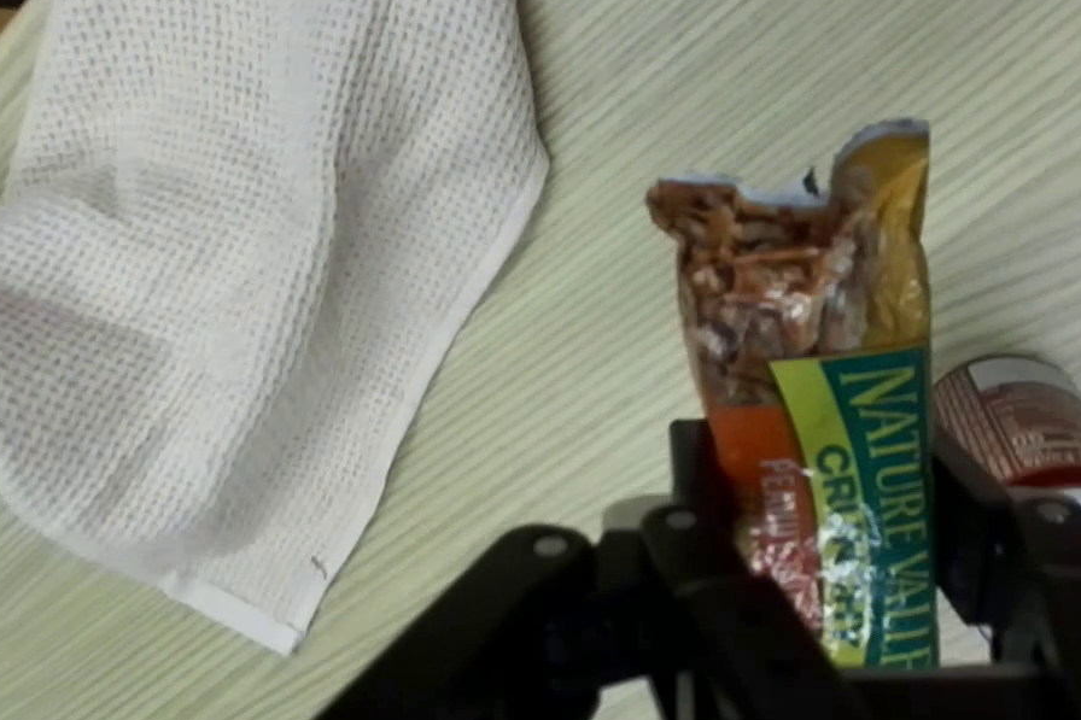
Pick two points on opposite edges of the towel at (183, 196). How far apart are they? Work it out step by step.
Physical span ~ 17.1 cm
Edges: (27, 113), (451, 338)
Apparent span = sqrt((451 - 27)**2 + (338 - 113)**2) = 480 px
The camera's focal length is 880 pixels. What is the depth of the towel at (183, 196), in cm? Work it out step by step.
Depth = focal length * physical span / apparent span = 880 * 17.1 / 480 = 31.4 cm
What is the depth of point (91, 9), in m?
0.30
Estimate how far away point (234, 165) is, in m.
0.30
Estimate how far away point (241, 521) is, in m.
0.36
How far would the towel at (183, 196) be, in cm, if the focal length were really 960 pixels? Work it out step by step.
Depth = focal length * physical span / apparent span = 960 * 17.1 / 480 = 34.2 cm
